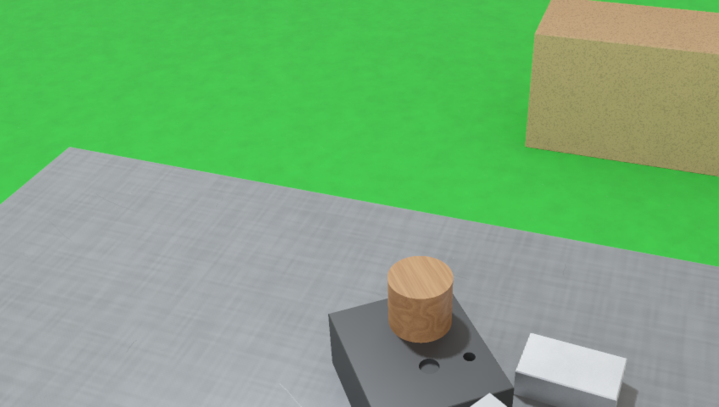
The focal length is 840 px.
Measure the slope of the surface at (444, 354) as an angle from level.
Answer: Approx. 0 deg.
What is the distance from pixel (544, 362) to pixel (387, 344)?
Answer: Approx. 4 in.
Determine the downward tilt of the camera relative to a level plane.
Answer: Approx. 36 deg.
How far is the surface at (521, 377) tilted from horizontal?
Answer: Approx. 89 deg.
